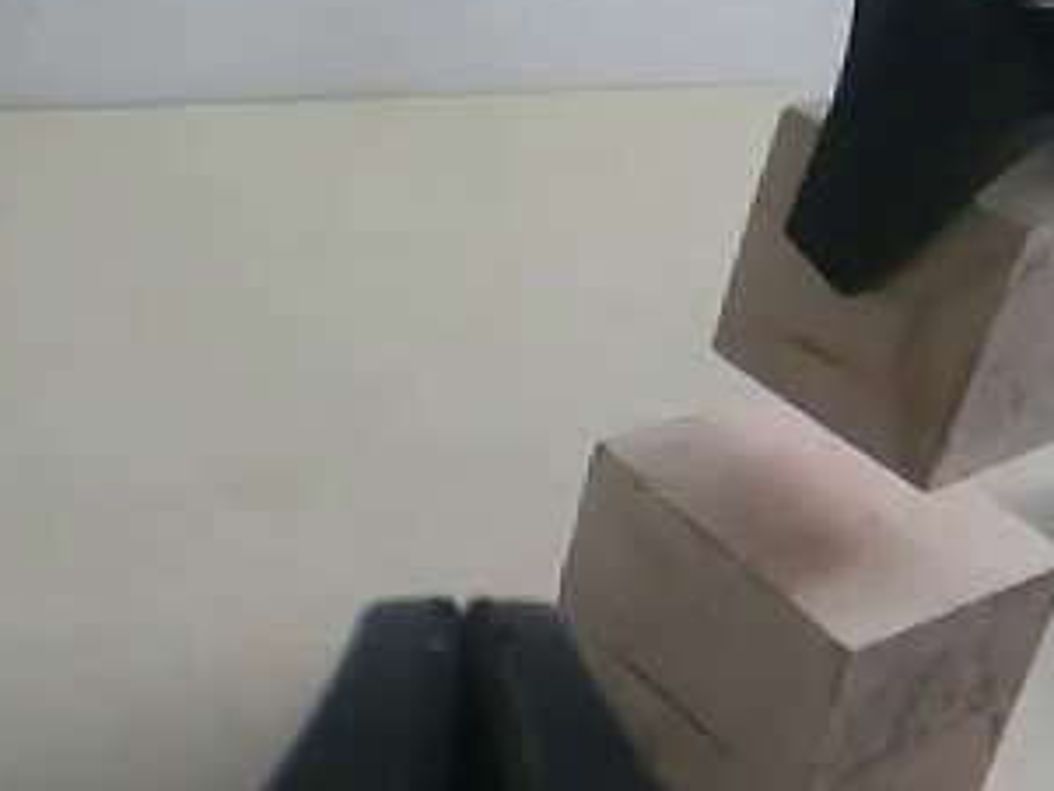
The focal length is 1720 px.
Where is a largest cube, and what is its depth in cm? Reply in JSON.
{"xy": [810, 631], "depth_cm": 35.4}
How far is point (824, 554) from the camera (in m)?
0.373
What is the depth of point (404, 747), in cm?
9.3
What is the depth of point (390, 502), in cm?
50.8
